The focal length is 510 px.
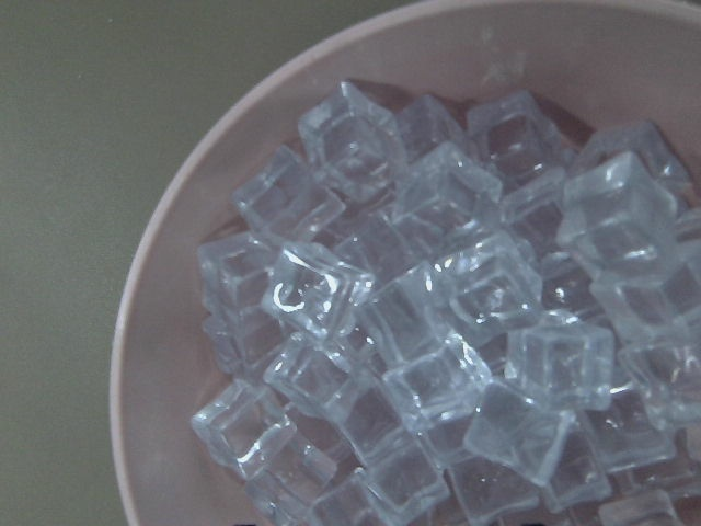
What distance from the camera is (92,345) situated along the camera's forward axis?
260 mm

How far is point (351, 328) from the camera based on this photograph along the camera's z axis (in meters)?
0.159

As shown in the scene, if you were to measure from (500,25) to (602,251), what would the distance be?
0.205 ft

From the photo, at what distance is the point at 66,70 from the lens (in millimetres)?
259

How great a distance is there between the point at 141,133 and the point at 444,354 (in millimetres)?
187

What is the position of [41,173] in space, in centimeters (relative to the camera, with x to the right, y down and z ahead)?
(-16.2, -4.8, 26.6)

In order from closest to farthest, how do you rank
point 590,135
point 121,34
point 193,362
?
1. point 590,135
2. point 193,362
3. point 121,34

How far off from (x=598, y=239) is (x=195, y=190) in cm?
11.4

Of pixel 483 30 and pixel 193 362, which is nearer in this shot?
pixel 483 30

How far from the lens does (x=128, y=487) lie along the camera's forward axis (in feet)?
0.491

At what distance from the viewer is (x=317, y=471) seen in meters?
0.170

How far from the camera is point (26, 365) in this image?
273mm

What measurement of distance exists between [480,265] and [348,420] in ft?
0.216

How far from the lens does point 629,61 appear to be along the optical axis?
4.90 inches

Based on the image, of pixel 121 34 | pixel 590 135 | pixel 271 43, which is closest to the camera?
pixel 590 135

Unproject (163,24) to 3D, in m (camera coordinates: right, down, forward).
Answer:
(-0.090, -0.115, 0.243)

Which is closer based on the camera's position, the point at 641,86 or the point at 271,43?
the point at 641,86

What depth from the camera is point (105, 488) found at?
261 millimetres

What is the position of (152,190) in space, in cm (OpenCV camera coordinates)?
(-9.6, -3.7, 24.7)

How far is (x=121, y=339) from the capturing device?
0.153 meters

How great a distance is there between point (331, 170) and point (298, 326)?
4.9 centimetres

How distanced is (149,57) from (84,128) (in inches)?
1.97

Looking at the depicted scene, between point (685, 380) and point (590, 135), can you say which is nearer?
point (685, 380)
